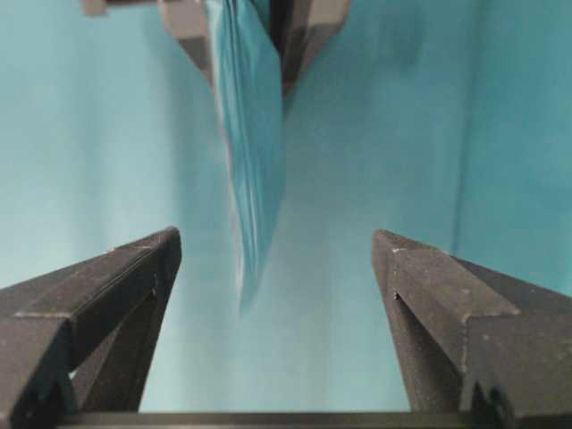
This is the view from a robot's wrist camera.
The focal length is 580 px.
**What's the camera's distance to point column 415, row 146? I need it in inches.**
It's roughly 14.8in from the lens.

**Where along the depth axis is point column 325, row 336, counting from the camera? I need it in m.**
It's 0.417m away.

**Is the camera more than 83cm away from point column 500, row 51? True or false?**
false

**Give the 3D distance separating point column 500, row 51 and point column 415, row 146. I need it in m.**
The distance is about 0.077m.

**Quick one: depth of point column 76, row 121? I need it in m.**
Around 0.346m.

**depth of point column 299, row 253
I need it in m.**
Around 0.392m.

